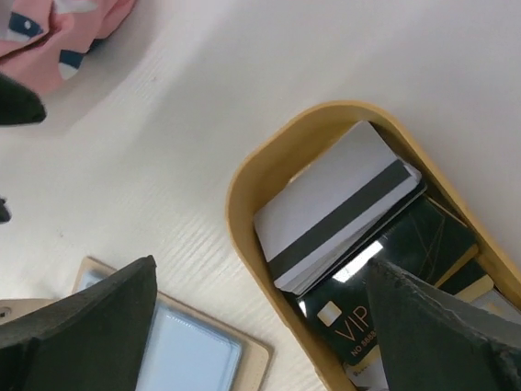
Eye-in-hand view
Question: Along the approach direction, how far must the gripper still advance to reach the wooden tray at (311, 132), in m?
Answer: 0.088 metres

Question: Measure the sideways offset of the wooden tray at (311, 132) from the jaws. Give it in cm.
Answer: right by 2.6 centimetres

